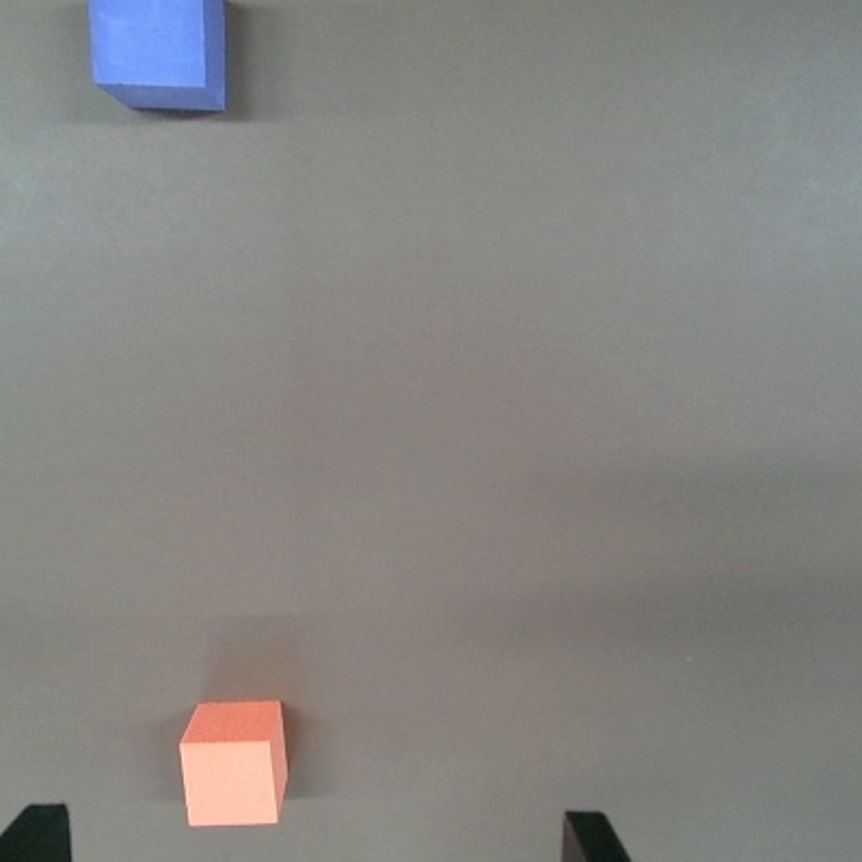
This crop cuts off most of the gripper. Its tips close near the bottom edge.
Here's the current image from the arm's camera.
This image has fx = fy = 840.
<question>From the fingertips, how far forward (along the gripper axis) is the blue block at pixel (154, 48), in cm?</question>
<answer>30.9 centimetres.</answer>
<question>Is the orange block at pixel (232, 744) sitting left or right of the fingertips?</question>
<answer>Left.</answer>
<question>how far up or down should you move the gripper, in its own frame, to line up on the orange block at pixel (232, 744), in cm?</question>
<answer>Down: 13.1 centimetres.</answer>
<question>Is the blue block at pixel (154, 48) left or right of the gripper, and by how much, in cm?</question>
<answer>Left: 10.5 centimetres.</answer>
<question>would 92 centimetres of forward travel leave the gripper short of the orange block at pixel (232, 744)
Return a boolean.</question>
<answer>False</answer>
